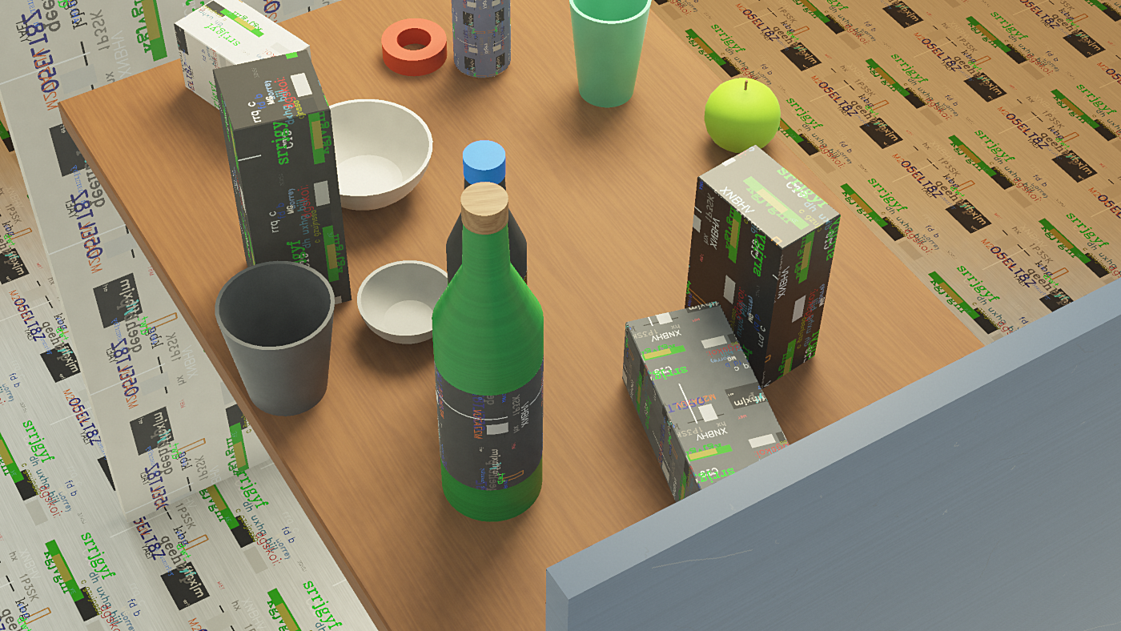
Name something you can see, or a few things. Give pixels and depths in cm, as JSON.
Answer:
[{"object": "bowl", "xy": [378, 152], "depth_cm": 158.1}, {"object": "box", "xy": [762, 259], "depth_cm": 132.3}]

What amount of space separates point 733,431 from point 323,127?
0.375 metres

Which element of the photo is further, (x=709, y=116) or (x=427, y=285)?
(x=709, y=116)

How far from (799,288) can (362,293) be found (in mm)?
351

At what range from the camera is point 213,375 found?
233.6 cm

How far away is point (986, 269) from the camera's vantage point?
109.28 inches

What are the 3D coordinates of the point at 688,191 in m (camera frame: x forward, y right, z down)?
(1.563, 0.111, -0.108)

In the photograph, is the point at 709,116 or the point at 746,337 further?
the point at 709,116

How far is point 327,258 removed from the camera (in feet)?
4.687

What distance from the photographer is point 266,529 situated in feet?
8.009

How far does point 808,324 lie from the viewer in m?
1.399

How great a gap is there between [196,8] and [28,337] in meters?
0.915

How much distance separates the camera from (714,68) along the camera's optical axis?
3.077 metres

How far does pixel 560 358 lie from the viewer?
1437mm

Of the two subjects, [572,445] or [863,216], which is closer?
[572,445]

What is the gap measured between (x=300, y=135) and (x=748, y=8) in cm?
197.5

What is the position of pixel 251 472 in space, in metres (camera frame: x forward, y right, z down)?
(2.504, -0.432, 0.218)

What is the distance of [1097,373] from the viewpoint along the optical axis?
3.264ft
